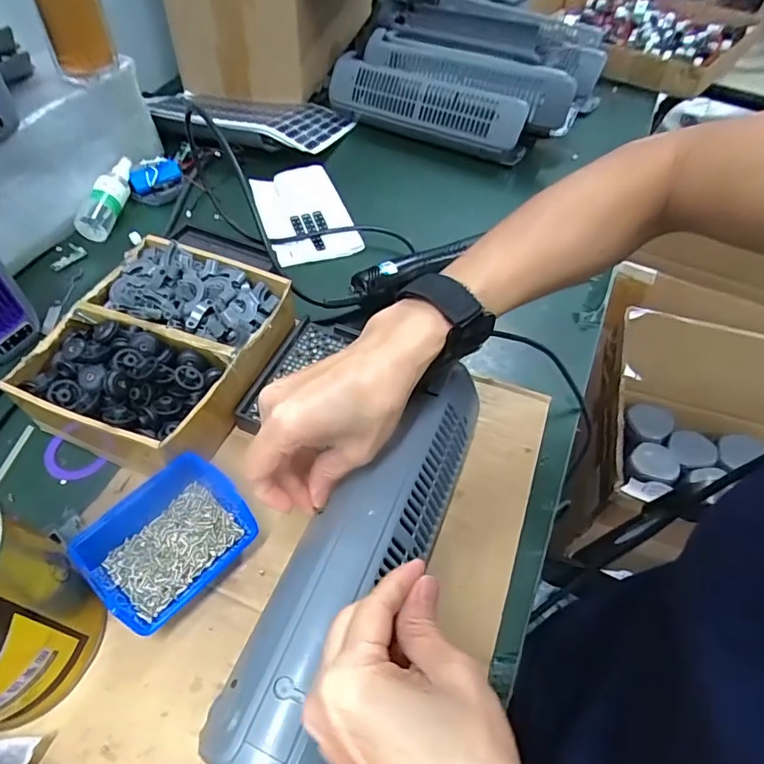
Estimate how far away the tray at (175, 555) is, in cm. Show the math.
Opposite edges: (96, 596), (235, 485)
Real size ~ 13.0 cm
Apparent size = sqrt((235 - 96)**2 + (596 - 485)**2) = 178 px
Focal length ~ 490 px
Depth = focal length * real size / apparent size = 490 * 13.0 / 178 = 35.8 cm
